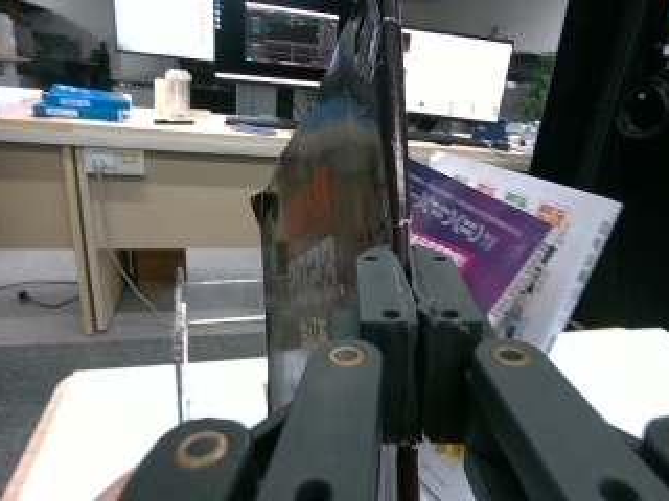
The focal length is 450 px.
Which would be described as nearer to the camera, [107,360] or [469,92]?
[107,360]

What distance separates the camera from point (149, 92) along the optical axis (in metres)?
4.418

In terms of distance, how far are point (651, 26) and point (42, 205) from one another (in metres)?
1.923

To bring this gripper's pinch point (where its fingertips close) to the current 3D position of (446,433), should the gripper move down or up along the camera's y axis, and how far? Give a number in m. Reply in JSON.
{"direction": "down", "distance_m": 0.026}

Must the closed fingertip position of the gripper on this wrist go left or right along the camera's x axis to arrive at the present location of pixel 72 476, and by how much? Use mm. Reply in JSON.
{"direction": "left", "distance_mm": 221}

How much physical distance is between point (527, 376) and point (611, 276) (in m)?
1.648

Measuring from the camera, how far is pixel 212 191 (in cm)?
157.2

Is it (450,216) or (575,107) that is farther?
(575,107)

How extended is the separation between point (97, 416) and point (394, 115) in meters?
0.434

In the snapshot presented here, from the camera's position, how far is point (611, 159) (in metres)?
1.387

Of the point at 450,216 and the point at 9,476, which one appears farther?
the point at 9,476

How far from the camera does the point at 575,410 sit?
5.6cm

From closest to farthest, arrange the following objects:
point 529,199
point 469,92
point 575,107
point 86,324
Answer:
point 529,199
point 575,107
point 86,324
point 469,92

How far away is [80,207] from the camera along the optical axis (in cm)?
149.4

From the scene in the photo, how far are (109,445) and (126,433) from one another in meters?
0.017

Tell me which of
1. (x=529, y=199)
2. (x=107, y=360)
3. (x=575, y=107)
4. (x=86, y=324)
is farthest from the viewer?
(x=86, y=324)

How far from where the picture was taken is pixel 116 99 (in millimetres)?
1572

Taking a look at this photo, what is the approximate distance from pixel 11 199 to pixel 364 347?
1705 millimetres

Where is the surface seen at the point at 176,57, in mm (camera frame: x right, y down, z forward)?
(-1265, -1562, 3719)

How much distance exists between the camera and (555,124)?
1435mm

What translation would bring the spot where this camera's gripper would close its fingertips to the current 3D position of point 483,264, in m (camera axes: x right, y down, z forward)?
(0.079, 0.002, 0.176)

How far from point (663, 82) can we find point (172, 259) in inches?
74.71

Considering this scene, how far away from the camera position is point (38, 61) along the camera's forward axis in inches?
171.64

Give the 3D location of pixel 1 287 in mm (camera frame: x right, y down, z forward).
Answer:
(-1350, 148, 1915)

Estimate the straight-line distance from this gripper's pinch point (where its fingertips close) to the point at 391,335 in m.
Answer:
0.037

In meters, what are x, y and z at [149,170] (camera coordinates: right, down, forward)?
(-0.595, -0.261, 1.501)

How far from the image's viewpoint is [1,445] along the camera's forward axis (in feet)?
3.887
